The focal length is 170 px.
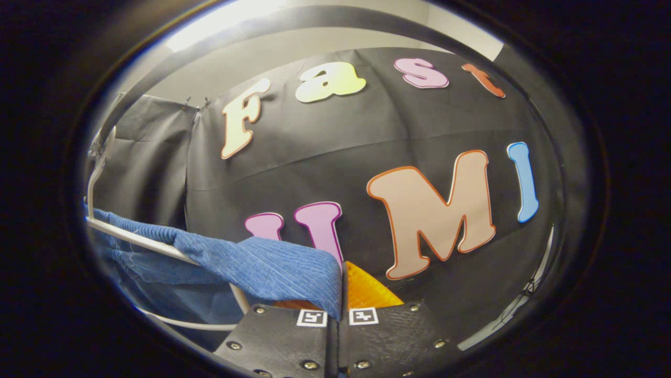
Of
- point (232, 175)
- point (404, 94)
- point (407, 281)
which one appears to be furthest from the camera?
point (232, 175)

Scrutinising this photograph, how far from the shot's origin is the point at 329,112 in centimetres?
42.6

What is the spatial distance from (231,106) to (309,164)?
50.2 centimetres

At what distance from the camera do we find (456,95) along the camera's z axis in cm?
35.5

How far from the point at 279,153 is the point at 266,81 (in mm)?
400

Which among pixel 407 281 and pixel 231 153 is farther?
pixel 231 153

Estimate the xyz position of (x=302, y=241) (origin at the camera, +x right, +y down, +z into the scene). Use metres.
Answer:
(-0.089, 0.139, 0.403)

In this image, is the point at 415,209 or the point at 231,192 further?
the point at 231,192

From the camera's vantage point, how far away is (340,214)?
37.9cm

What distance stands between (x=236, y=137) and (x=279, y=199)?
0.31m

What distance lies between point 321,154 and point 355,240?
0.25 metres

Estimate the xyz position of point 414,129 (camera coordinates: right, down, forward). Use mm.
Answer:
(197, -183, 371)

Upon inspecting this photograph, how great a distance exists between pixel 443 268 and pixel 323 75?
29.98 inches

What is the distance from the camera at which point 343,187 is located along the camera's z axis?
38.7 centimetres

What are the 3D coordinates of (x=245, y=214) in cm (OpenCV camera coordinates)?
(-26.7, 7.1, 43.0)

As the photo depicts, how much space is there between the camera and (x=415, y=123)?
373 millimetres

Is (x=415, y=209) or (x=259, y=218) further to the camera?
(x=259, y=218)

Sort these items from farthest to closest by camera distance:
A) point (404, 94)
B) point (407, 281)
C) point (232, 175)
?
point (232, 175) → point (404, 94) → point (407, 281)

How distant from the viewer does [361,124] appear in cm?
40.1

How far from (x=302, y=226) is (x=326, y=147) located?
0.755 ft

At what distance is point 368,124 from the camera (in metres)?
0.40

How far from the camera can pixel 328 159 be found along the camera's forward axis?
1.313ft

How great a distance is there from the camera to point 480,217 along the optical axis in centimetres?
31.1
